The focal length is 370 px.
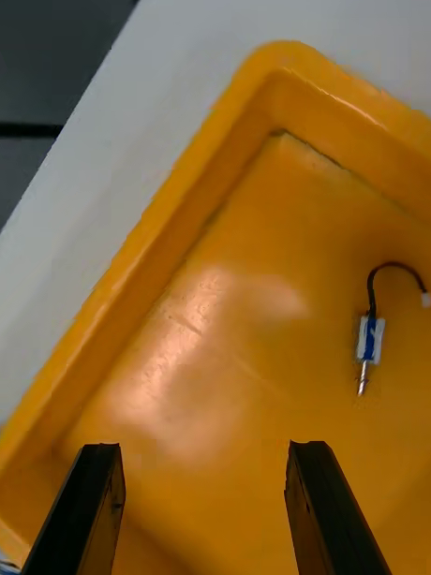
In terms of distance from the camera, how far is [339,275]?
25.2cm

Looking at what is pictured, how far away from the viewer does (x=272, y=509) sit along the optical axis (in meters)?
0.264

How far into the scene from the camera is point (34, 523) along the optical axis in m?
0.237

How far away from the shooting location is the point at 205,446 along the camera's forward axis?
0.272 meters

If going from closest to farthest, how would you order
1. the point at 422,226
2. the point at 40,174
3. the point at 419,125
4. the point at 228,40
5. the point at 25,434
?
the point at 419,125, the point at 25,434, the point at 422,226, the point at 228,40, the point at 40,174

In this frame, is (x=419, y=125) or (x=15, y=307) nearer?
(x=419, y=125)

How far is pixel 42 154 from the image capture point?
114.6cm

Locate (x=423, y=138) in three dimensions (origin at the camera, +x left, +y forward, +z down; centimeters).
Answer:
(-10.2, 17.9, -7.3)

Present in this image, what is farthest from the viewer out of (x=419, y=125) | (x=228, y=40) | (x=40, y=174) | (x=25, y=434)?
(x=40, y=174)

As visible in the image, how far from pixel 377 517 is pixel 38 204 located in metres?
0.340

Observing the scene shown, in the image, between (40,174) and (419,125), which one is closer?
(419,125)

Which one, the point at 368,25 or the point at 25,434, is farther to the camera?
the point at 368,25

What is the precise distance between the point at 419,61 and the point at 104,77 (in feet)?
0.742

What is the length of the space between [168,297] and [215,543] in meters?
0.185

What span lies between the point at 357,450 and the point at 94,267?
232 mm

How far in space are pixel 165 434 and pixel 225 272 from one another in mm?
130

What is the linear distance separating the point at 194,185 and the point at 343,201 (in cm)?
10.8

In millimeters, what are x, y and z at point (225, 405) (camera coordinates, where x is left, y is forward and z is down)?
(-7, 268, 85)

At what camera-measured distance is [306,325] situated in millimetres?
256

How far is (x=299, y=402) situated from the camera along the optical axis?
259mm

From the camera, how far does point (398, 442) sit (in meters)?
0.248

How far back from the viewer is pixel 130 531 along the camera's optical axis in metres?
0.272

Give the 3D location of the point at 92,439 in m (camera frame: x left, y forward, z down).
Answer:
(0.097, 0.288, 0.120)
